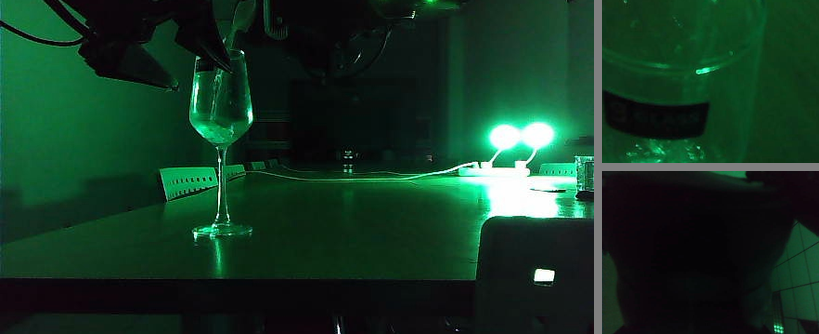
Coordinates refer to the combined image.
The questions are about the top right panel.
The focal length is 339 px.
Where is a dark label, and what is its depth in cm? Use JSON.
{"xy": [654, 115], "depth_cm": 9.1}
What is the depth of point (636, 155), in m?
0.11
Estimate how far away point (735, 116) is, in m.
0.34
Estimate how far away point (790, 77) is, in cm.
38.0
